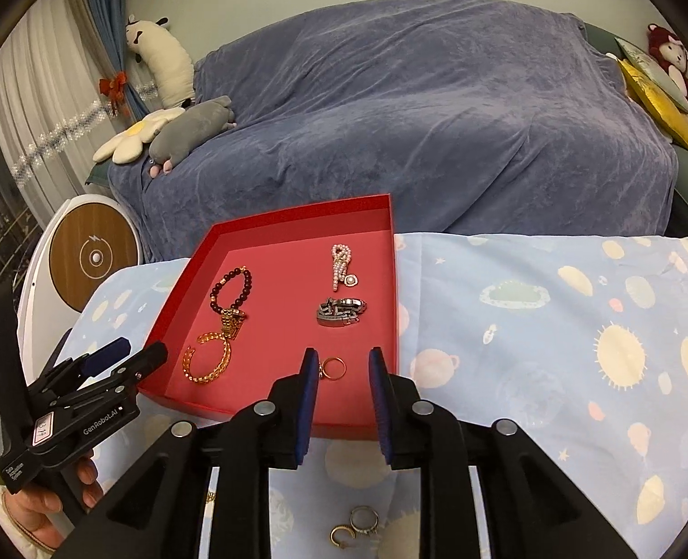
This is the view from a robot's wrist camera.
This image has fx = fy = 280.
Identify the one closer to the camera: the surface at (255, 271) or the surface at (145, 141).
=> the surface at (255, 271)
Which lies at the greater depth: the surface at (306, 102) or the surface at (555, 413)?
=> the surface at (306, 102)
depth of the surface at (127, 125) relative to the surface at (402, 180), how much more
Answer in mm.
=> 369 mm
